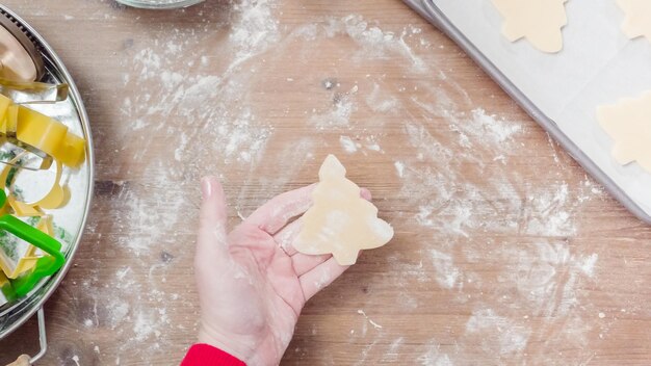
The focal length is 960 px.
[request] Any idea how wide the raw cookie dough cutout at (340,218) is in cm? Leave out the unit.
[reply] 8.8
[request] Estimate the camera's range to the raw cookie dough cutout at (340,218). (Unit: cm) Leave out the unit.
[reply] 77.9
